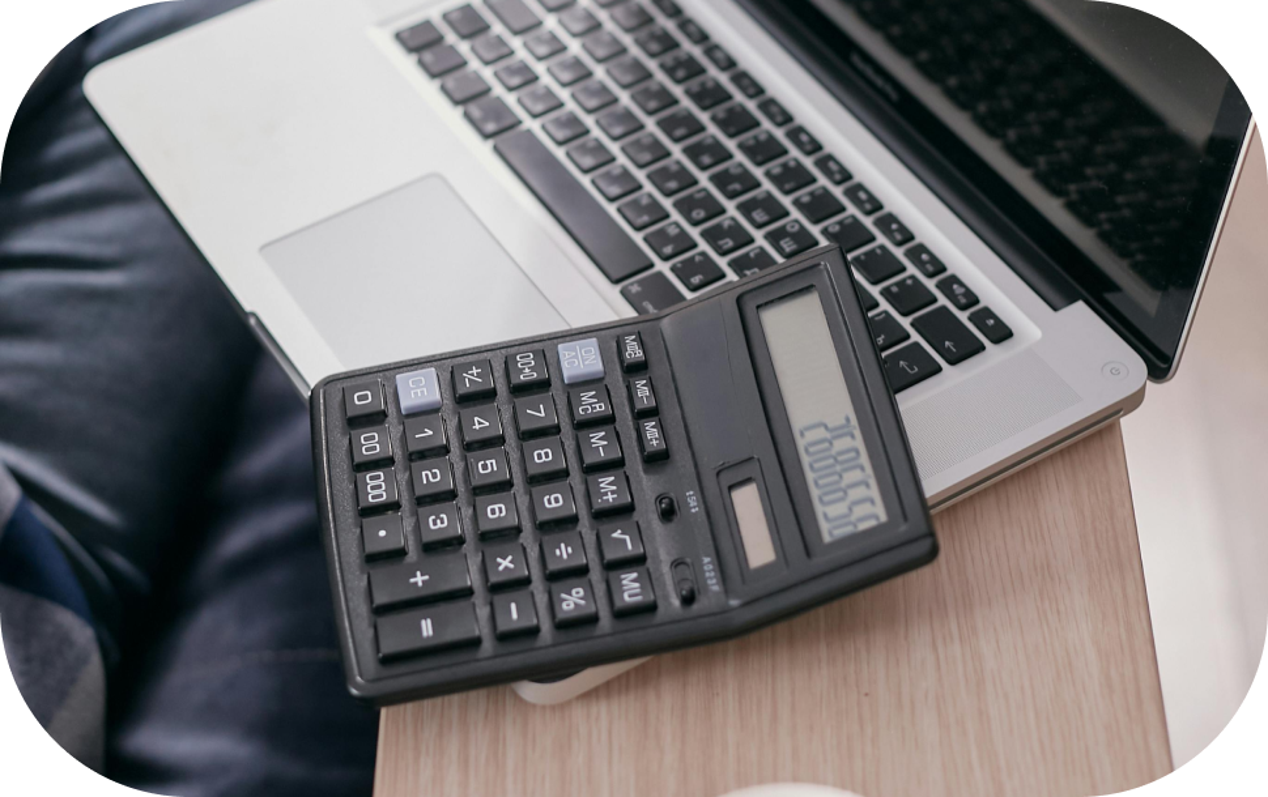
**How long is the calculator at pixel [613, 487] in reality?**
0.189 m.

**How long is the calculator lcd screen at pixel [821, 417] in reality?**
0.080 m.

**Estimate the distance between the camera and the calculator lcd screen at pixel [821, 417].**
0.484 m.

